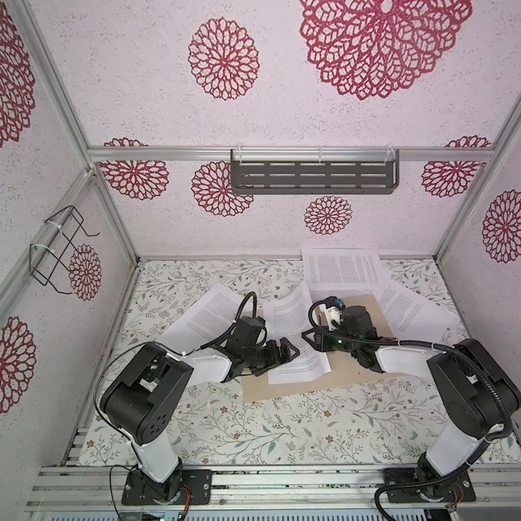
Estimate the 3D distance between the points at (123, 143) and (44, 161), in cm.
22.3
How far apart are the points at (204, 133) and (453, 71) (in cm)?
66.3
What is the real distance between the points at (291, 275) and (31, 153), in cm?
81.0
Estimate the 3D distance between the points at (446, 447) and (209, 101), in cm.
95.9
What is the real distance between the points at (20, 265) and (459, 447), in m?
0.944
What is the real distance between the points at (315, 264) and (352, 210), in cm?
23.6
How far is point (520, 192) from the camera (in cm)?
88.4
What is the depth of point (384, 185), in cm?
95.8
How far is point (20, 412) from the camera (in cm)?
72.0
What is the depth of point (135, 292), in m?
1.147
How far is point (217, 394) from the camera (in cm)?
89.9
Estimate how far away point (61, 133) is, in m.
0.864
